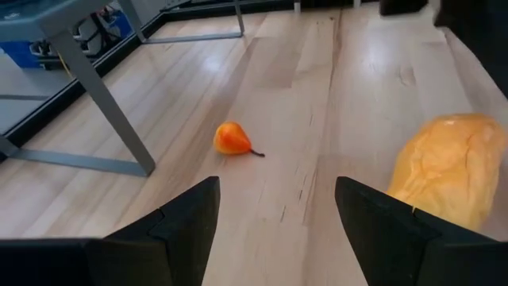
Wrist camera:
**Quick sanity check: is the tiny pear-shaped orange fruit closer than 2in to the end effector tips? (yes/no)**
no

